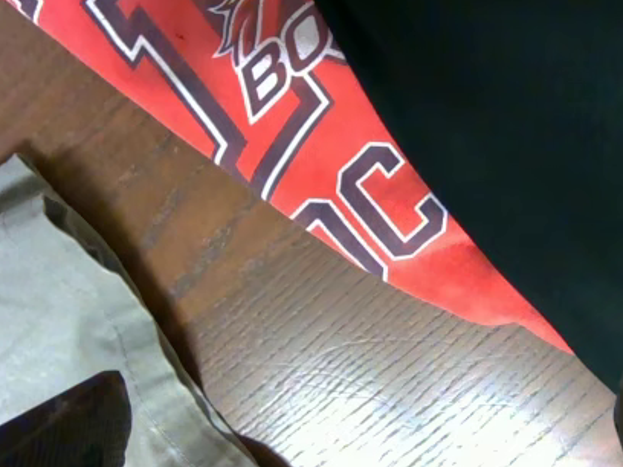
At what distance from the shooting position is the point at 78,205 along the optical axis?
0.223 meters

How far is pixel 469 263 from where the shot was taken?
0.203 meters

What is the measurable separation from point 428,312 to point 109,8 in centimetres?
18.0

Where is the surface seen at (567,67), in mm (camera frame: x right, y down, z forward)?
(102, -66, 187)

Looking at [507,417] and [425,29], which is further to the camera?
[507,417]

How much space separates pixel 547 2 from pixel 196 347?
0.206m

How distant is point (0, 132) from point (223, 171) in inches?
3.70

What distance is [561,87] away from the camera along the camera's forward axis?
18.8 centimetres

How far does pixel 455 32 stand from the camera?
7.47 inches

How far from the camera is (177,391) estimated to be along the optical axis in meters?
0.231

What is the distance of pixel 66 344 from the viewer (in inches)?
9.12

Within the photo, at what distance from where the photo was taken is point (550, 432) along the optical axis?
220mm

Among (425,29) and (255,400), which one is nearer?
(425,29)

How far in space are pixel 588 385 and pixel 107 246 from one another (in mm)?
225

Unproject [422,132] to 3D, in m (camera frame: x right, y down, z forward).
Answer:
(0.045, -0.041, 0.198)

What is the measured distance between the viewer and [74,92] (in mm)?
216

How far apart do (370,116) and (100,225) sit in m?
0.124

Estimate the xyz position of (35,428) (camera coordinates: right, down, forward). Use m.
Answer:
(-0.040, 0.028, 0.077)

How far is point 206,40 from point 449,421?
19.6cm

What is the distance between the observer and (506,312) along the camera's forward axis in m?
0.206

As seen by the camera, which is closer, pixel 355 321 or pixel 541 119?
pixel 541 119
